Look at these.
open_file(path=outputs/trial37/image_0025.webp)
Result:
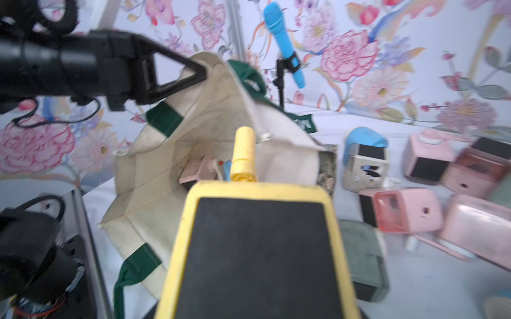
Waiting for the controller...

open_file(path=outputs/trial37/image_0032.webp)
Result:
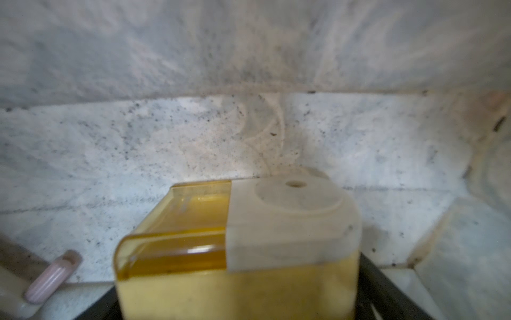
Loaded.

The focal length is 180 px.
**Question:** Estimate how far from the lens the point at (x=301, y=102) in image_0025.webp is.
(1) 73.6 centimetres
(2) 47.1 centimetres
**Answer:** (1)

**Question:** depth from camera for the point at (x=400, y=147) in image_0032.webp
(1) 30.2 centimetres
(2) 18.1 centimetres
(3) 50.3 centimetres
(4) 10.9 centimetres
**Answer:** (4)

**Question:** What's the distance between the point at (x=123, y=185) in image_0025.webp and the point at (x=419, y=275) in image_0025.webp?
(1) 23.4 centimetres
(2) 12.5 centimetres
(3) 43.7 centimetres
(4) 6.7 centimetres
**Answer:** (3)

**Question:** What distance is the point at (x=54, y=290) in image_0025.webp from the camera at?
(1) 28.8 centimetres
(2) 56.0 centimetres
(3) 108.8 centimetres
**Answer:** (1)

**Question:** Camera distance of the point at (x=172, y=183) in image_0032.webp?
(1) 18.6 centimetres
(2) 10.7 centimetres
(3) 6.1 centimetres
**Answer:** (2)

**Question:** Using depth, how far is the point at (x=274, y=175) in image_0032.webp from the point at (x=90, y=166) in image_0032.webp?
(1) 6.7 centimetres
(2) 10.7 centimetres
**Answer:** (2)

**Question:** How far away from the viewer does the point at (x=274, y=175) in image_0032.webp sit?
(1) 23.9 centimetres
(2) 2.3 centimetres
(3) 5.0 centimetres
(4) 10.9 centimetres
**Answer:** (4)

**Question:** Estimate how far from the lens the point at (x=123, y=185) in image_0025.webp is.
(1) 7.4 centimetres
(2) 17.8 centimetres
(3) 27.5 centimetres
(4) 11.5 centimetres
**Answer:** (3)

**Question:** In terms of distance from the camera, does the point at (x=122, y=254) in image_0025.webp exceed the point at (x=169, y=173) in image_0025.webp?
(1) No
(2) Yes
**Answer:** (1)

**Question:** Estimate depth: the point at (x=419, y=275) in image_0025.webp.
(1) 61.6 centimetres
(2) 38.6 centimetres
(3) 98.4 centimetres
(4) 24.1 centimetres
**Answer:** (4)

